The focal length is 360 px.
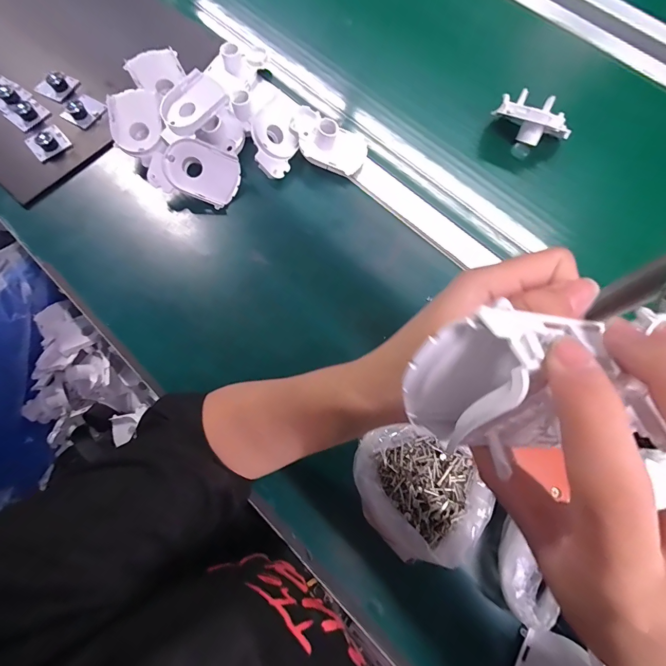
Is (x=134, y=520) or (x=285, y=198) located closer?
(x=134, y=520)

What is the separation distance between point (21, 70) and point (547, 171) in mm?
993

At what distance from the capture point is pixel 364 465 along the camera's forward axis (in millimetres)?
291

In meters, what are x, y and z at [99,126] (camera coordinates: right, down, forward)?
(-0.313, -0.277, 0.486)

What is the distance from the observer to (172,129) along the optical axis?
0.45 m

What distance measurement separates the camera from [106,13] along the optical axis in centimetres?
80.6

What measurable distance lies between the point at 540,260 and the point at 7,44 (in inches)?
40.34

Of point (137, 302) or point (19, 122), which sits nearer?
point (137, 302)

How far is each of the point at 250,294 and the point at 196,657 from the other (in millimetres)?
362

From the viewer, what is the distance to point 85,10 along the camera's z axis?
774 mm

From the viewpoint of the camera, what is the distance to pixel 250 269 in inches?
18.54

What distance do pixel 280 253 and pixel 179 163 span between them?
159 millimetres

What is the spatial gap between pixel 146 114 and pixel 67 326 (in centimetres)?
41.4

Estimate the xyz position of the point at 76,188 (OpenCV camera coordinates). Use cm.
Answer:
(-32.8, -18.5, 46.5)

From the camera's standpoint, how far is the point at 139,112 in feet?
1.50

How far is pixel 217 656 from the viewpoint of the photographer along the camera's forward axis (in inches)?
7.45

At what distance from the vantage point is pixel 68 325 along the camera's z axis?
658mm

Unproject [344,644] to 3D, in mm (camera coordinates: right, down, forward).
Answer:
(8, 203, 236)

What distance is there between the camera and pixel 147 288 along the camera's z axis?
0.44 metres

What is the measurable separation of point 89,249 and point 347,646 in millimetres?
474

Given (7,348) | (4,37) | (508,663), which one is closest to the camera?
(508,663)

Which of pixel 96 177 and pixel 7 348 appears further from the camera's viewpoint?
pixel 7 348

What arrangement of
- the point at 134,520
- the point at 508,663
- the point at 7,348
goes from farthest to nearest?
1. the point at 7,348
2. the point at 508,663
3. the point at 134,520
